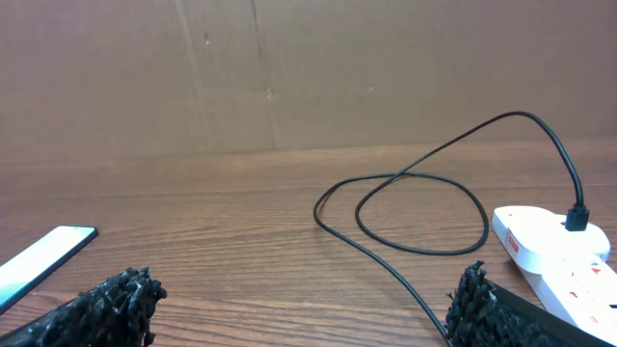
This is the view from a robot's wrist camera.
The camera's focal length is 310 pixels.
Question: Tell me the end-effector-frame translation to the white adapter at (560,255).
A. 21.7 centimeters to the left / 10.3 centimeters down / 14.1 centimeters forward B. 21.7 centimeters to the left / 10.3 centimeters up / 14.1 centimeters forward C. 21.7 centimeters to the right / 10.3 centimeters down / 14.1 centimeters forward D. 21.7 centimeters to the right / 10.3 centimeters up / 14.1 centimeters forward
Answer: C

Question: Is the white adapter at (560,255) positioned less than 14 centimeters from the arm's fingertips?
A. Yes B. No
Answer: B

